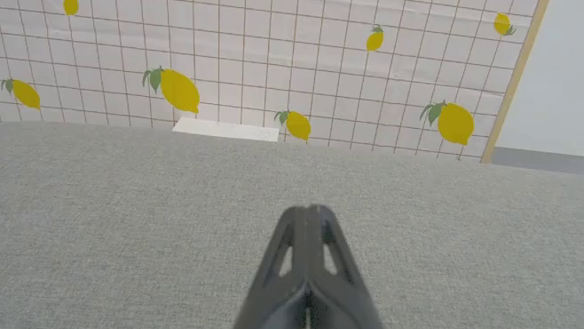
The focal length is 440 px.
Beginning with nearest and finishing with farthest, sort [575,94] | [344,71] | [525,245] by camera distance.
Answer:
[525,245]
[344,71]
[575,94]

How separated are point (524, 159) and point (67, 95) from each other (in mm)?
1151

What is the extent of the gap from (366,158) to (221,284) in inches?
8.75

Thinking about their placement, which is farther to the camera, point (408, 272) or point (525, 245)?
point (525, 245)

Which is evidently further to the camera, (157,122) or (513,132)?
(513,132)

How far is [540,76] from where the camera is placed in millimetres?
1064

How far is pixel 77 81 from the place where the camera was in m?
0.958

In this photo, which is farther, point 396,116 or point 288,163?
point 396,116

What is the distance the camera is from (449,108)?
943 millimetres

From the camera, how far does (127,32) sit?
898 millimetres

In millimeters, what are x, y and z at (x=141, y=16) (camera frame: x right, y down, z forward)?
(-300, -295, 882)

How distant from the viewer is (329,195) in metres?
0.358

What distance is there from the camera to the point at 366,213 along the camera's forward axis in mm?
337

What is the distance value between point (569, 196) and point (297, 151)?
255 millimetres

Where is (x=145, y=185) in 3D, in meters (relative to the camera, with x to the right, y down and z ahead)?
(-0.120, 0.017, 0.355)

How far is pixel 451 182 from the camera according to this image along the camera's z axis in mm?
398

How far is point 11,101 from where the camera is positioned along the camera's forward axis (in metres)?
0.991

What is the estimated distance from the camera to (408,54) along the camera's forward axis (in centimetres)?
89.5

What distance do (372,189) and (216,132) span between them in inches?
24.97

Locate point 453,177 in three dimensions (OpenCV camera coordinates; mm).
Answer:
(150, 12, 406)

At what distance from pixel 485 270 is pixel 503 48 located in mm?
722

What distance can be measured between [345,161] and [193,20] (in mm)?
595

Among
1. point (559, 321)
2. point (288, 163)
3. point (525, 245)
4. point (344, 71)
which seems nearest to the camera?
point (559, 321)
